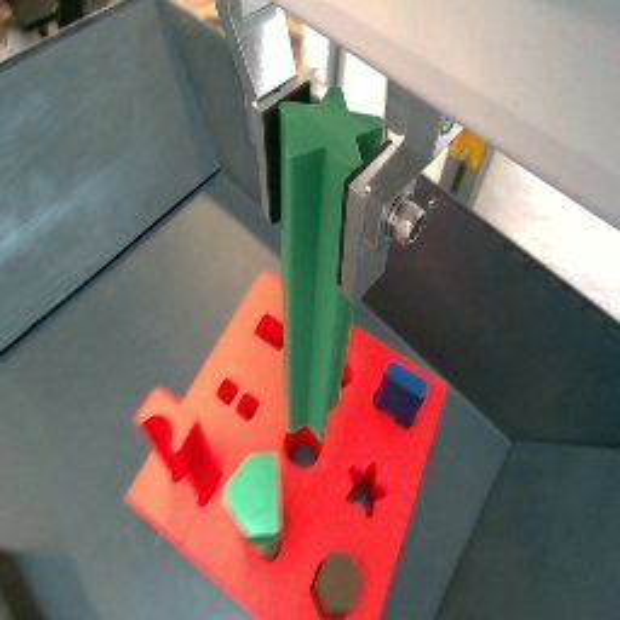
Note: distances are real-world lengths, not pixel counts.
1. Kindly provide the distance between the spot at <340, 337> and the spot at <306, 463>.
The segment joining the spot at <340, 337> and the spot at <306, 463> has a length of 24.3 cm.
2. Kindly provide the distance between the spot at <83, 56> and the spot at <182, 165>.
The segment joining the spot at <83, 56> and the spot at <182, 165> has a length of 15.8 cm.
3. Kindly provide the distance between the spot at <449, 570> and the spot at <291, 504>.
The segment joining the spot at <449, 570> and the spot at <291, 504> has a length of 16.5 cm.
